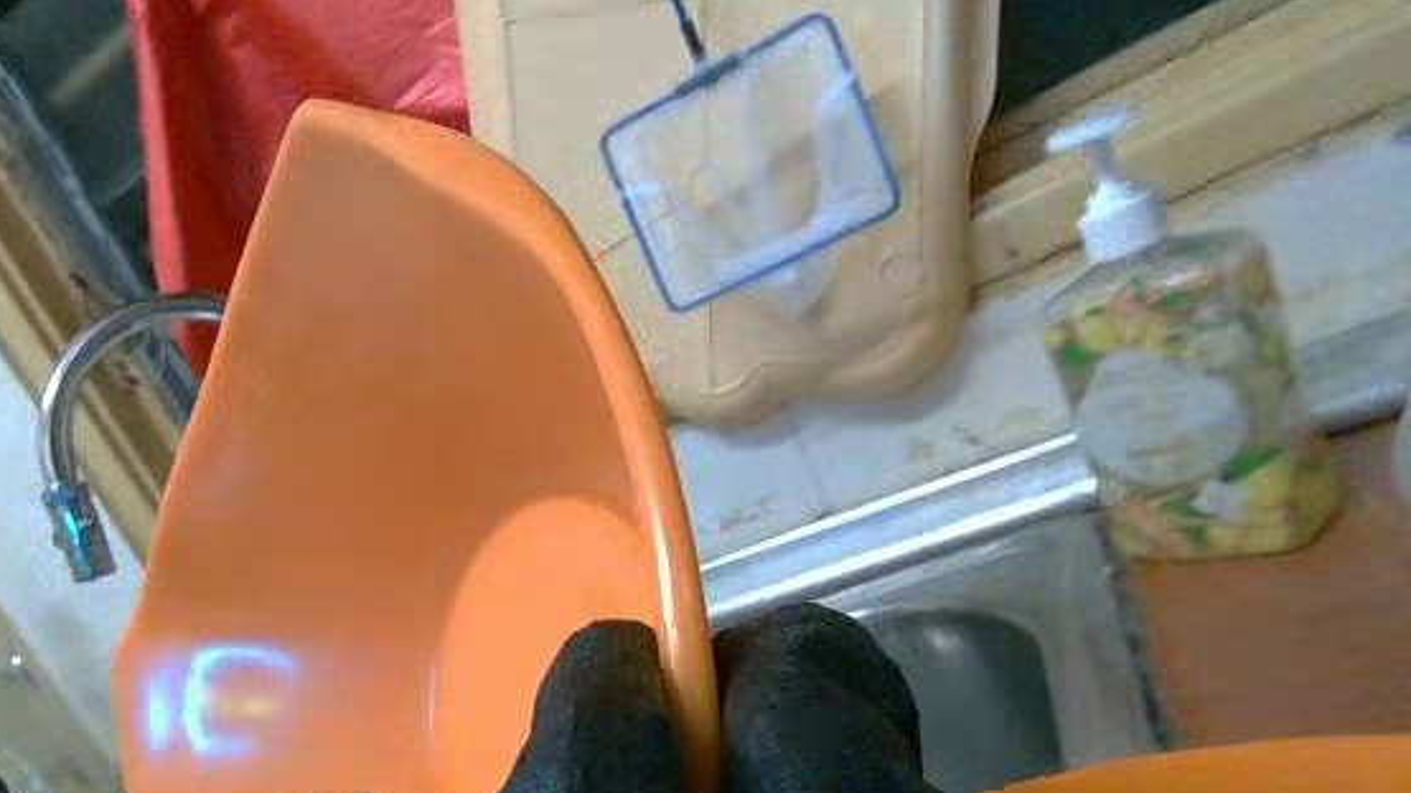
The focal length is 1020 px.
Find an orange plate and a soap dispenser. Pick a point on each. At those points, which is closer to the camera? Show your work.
Orange plate: at (425, 484), depth ≈ 20.3 cm
Soap dispenser: at (1170, 349), depth ≈ 39.1 cm
Compare the depths: 20.3 < 39.1
Closer: orange plate
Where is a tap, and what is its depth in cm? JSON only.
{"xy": [74, 514], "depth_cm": 56.9}
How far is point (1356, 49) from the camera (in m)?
0.442
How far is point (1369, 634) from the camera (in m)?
0.342
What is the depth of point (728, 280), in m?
0.525
